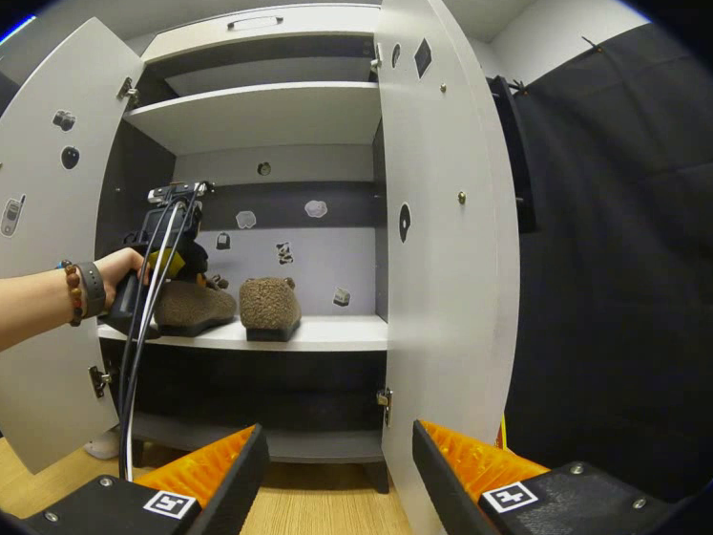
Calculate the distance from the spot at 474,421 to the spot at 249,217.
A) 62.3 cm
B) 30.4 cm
A)
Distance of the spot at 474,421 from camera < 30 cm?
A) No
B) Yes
B)
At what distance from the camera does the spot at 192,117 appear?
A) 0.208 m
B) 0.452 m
B)
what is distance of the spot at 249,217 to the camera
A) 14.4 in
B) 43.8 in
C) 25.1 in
C)
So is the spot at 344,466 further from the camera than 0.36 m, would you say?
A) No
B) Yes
B)
